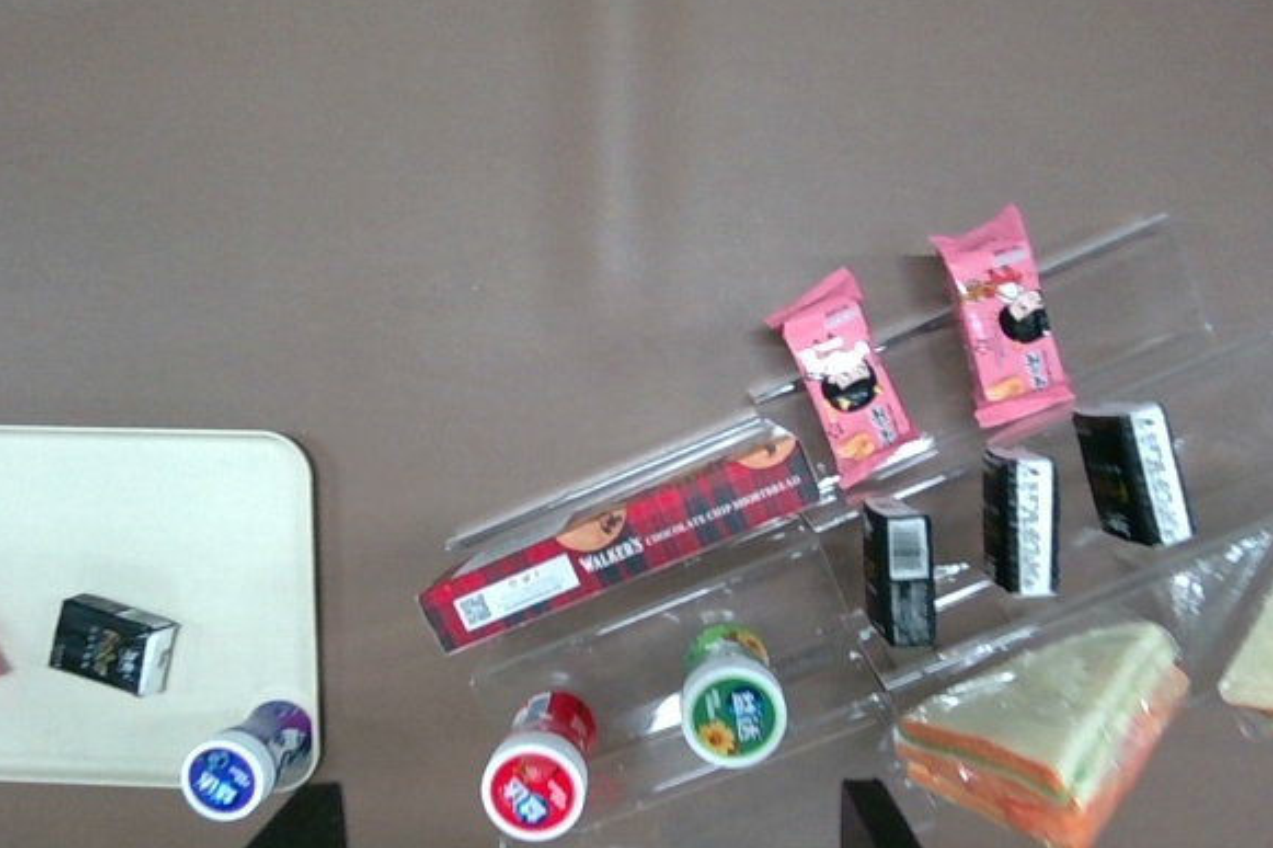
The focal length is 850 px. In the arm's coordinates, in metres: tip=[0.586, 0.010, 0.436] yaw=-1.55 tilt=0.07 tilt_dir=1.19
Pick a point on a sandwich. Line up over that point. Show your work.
Sandwich: pixel (1035, 743)
Going straight down, the gripper lands at: (677, 532)
Error right in the picture ~ 0.157 m
Error up in the picture ~ -0.076 m
Picture right, in the arm's axes = (cos(yaw), sin(yaw)) = (cos(-1.55), sin(-1.55)) = (0.021, -1.000)
Picture up, in the arm's axes = (-sin(yaw), cos(yaw)) = (1.000, 0.021)
Move = error right * picture right + error up * picture up = 0.157 * (0.021, -1.000) + (-0.076) * (1.000, 0.021) = (-0.073, -0.159) m
New position = tip + move = (0.586, 0.010) + (-0.073, -0.159) = (0.513, -0.149) m
Distance to move = sqrt((-0.073)**2 + (-0.159)**2) = 0.175 m
Already lined up (within 0.02 m)? 0.175 >= 0.02, so no
